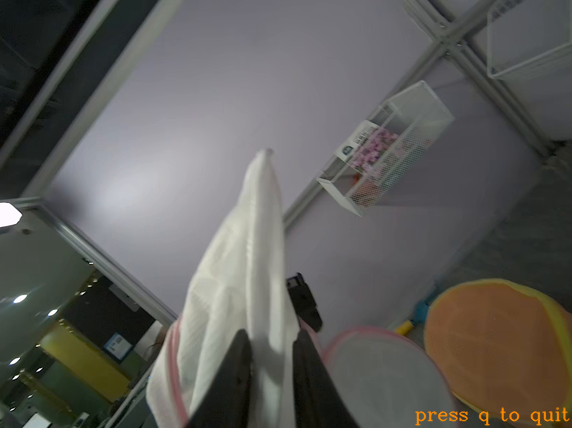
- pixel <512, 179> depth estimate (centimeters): 68.7
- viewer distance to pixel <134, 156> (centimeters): 61.7
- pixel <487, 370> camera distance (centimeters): 34.7
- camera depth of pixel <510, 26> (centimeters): 52.0
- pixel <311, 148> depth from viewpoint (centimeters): 65.3
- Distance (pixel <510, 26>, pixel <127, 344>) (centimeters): 123.3
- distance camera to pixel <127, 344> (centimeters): 73.0
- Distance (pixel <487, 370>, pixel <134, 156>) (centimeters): 80.7
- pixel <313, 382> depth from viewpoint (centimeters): 7.1
